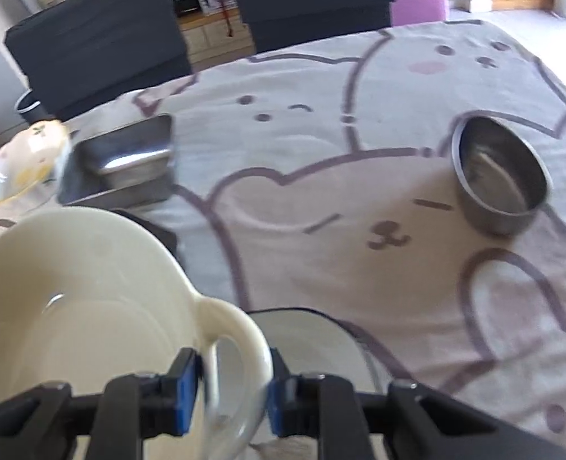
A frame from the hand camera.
The round steel bowl at (499, 175) lies at roughly 356 mm from the camera.
The surface at (346, 147) lies at roughly 421 mm from the camera.
The surface at (342, 317) lies at roughly 316 mm from the camera.
The surface at (319, 61) lies at roughly 520 mm from the camera.
